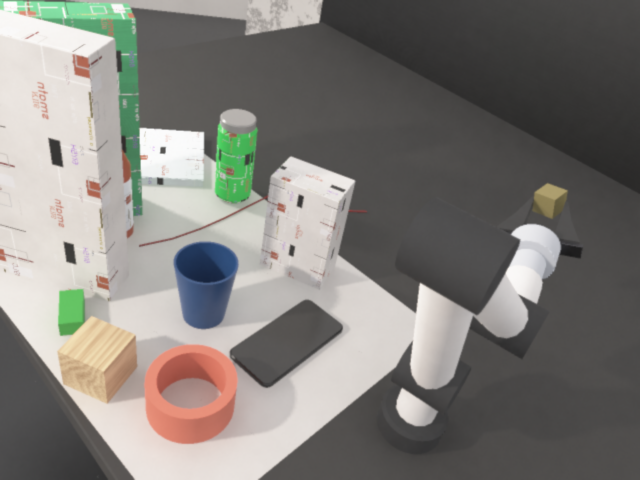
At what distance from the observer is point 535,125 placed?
1.368 m

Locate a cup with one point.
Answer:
[205, 268]

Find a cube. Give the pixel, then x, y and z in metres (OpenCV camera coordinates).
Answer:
(549, 200), at (0.315, -0.054, 0.815)

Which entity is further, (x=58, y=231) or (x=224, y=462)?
(x=58, y=231)

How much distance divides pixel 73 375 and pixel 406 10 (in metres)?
1.232

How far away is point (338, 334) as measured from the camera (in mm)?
805

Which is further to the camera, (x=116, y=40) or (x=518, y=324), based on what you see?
(x=116, y=40)

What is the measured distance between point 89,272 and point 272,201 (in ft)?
0.836

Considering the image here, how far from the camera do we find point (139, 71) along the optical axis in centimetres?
131.6

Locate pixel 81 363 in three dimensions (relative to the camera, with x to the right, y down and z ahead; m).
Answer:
(-0.258, 0.134, 0.642)

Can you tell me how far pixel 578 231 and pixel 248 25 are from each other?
195.9 centimetres

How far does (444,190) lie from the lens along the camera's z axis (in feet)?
3.732

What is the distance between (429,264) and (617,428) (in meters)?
0.523

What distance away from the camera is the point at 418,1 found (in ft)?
4.859

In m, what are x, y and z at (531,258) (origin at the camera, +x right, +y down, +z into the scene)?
(0.252, 0.022, 0.707)

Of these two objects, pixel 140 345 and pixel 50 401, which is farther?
pixel 50 401

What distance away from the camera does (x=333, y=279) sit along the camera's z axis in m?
0.893

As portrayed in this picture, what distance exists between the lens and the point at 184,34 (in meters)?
3.158

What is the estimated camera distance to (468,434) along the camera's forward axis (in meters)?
0.719
